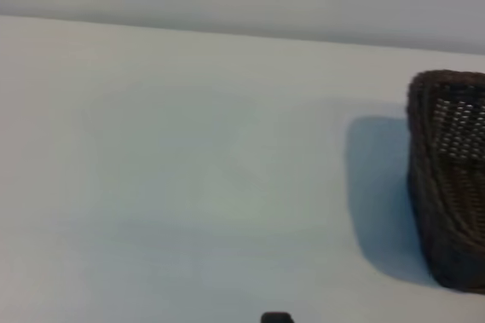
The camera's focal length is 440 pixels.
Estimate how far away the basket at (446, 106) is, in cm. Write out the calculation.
Physical size ≈ 18.6 cm
Edges: (446, 71), (446, 286)
Apparent size = 286 − 71 = 215 px
Distance = focal length × physical size / apparent size = 440 × 18.6 / 215 = 38.1 cm
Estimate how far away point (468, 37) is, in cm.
57.4
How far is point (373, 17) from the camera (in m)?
0.56
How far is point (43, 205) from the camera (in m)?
0.37
